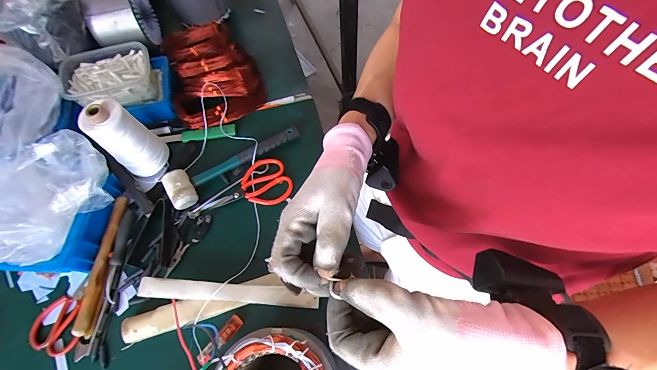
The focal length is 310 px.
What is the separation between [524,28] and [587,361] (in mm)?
198

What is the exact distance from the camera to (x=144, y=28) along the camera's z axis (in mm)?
724

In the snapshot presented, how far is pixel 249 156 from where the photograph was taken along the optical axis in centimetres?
65.1

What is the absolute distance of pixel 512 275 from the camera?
245 mm

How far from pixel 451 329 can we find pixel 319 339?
0.373m

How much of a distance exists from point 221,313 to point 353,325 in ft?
1.237

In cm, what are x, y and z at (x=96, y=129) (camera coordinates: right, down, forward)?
(-38.0, -9.1, 51.4)

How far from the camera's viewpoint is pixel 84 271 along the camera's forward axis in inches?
22.02

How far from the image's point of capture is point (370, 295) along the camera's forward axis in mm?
220

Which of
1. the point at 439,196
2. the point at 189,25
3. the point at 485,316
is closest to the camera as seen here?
the point at 485,316

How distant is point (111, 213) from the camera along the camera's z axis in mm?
583

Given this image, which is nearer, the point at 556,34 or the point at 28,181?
the point at 556,34

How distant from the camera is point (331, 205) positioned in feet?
0.836

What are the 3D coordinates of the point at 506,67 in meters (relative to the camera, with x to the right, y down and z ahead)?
(0.101, -0.067, 0.179)

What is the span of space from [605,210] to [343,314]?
0.172 m

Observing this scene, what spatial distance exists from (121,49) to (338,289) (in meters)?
0.693

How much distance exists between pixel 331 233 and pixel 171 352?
44.7cm

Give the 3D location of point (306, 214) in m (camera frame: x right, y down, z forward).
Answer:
(-0.018, 0.025, 0.260)

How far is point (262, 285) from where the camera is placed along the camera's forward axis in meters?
0.528

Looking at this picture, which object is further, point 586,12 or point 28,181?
point 28,181

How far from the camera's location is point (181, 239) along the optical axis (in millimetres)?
595

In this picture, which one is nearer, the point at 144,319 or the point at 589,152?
the point at 589,152

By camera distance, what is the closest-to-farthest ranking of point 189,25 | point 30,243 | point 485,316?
point 485,316 → point 30,243 → point 189,25
